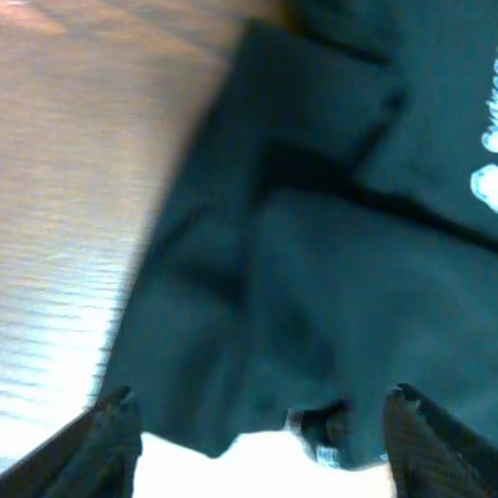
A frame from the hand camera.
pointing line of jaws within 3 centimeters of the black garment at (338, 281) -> Nope
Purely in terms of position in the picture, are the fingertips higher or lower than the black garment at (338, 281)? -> Lower
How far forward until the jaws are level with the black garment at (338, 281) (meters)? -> 0.107 meters
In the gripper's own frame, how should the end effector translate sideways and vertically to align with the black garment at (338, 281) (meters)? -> 0.034 meters to the right; 0.030 meters down
